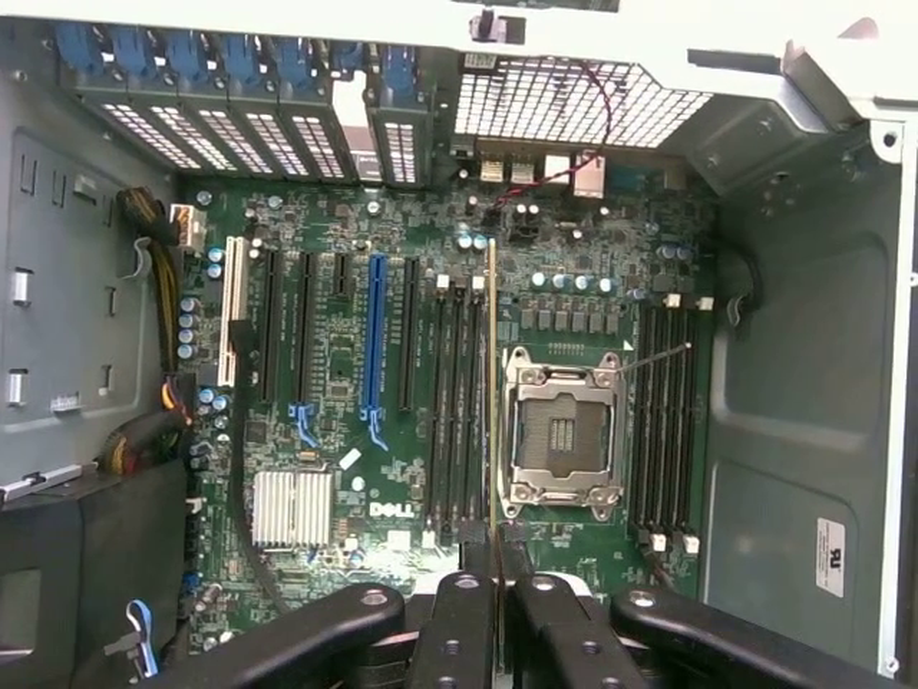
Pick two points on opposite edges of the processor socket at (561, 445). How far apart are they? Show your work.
True size: about 8.5 cm
Edges: (559, 505), (565, 364)
Size in pixels = sqrt((565 - 559)^2 + (505 - 364)^2) = 141 px
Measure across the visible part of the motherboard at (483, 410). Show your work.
True size: about 30.5 cm
Edges: (196, 414), (705, 408)
Size in pixels = sqrt((705 - 196)^2 + (414 - 408)^2) = 509 px
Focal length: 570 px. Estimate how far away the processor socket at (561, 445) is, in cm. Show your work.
Depth = focal length * true size / size in pixels = 570 * 8.5 / 141 = 34.4 cm
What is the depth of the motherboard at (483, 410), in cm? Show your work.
Depth = focal length * true size / size in pixels = 570 * 30.5 / 509 = 34.2 cm
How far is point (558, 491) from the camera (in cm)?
34.1
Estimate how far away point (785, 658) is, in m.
0.083
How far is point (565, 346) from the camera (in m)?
0.345
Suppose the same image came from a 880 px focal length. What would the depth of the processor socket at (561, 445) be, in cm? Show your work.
Depth = focal length * true size / size in pixels = 880 * 8.5 / 141 = 53.0 cm
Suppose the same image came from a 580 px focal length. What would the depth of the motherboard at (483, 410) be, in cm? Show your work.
Depth = focal length * true size / size in pixels = 580 * 30.5 / 509 = 34.8 cm
